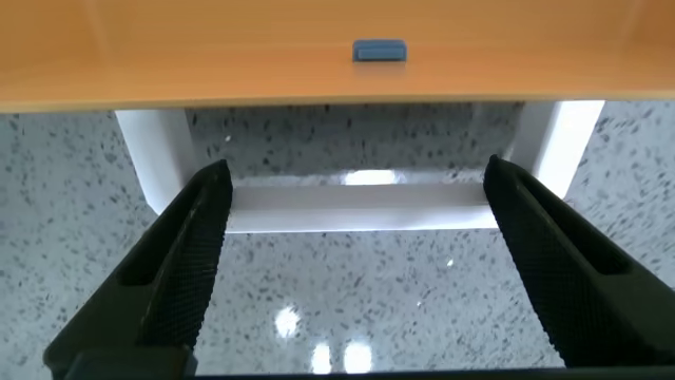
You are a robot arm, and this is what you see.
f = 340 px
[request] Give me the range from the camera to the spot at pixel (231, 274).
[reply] 17.5 cm.
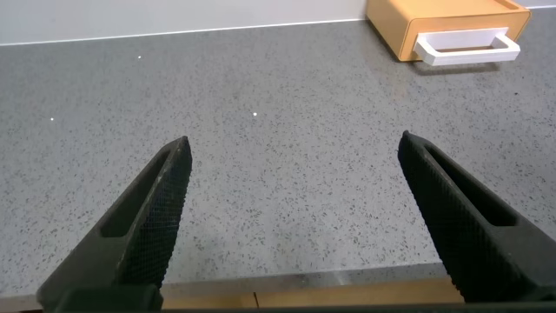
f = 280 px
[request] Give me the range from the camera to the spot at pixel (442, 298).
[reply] 26.0 cm.
